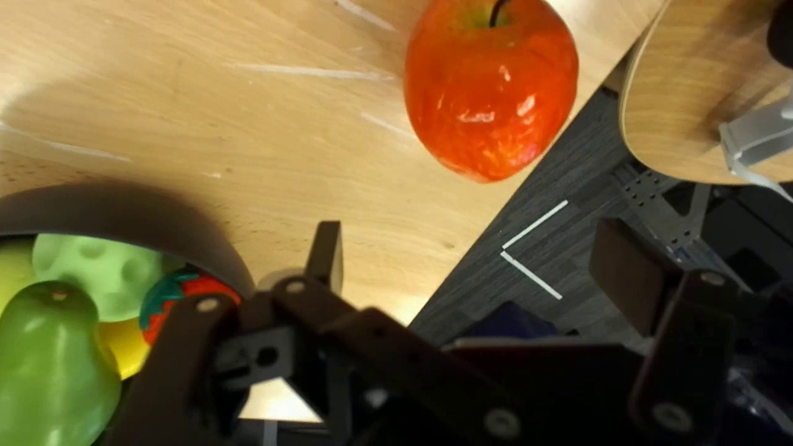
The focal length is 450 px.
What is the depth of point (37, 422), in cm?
19.4
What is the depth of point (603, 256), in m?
0.149
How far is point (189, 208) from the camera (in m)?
0.257
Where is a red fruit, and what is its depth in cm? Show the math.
Location: (492, 93)
Endpoints: (404, 91), (576, 91)
Size in the image = 576 - 404 = 172 px
Real size ≈ 6.7 cm
Depth = focal length · real size / size in the image = 450 · 6.7 / 172 = 17.5 cm
